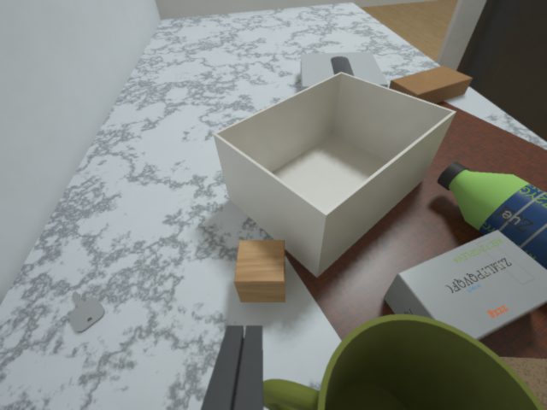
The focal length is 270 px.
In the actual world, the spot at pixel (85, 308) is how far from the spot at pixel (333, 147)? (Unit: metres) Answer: ~0.35 meters
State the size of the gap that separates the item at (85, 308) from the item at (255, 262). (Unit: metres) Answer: ~0.13 meters
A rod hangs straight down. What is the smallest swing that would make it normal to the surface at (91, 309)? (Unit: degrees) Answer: ~0 deg
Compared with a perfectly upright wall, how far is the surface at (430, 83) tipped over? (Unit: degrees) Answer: ~90 deg
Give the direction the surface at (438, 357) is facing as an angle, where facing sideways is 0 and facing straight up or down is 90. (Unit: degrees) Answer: ~4 deg
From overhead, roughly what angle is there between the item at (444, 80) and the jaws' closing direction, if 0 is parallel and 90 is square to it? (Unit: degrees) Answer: ~24 deg
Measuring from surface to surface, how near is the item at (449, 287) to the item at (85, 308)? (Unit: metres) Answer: ~0.26 meters
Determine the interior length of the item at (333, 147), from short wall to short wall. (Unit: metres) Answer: ~0.20 meters
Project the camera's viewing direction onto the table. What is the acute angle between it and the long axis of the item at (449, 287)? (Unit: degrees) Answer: ~71 deg
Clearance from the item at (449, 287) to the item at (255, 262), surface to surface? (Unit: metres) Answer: ~0.09 meters
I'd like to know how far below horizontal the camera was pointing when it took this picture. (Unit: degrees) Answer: ~48 deg
